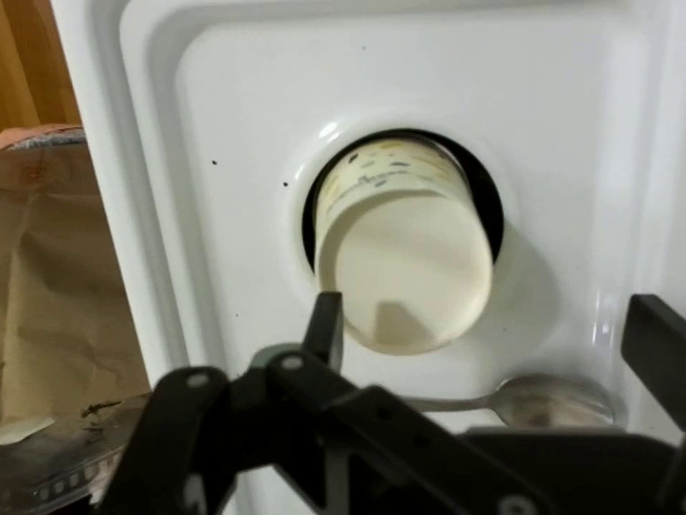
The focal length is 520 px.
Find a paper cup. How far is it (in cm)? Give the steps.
Position in the image: (402, 247)
Endpoints: (316, 277), (477, 217)
Apparent size = √((477 − 316)² + (277 − 217)²) = 172 px
Actual size ≈ 5.8 cm
Distance = focal length × actual size ÷ apparent size = 520 × 5.8 ÷ 172 = 17.5 cm
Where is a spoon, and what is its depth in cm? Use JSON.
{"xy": [539, 401], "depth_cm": 28.1}
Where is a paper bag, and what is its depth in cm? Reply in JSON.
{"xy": [31, 352], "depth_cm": 37.4}
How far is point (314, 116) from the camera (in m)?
0.243
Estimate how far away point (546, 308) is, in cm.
28.0
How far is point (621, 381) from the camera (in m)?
0.280
